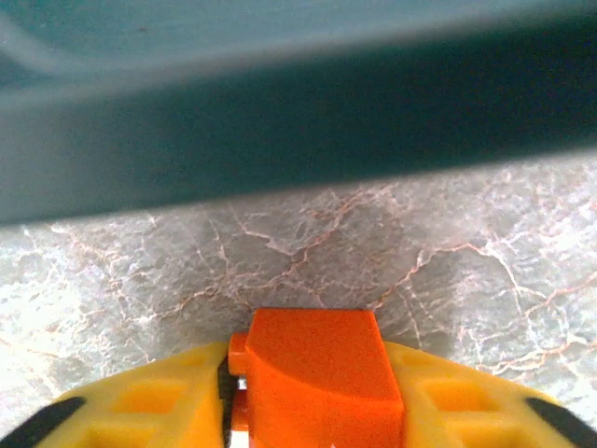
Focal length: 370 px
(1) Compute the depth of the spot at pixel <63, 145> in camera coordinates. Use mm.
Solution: Approximately 81 mm.
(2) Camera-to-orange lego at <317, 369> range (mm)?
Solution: About 72 mm from the camera.
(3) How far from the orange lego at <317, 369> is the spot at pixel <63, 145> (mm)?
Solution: Somewhere around 74 mm.
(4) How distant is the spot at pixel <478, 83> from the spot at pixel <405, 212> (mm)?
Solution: They're about 30 mm apart.
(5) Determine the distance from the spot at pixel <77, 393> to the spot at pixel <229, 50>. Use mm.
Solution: Roughly 72 mm.
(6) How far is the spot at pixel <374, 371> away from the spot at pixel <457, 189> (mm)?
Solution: Straight line: 43 mm.
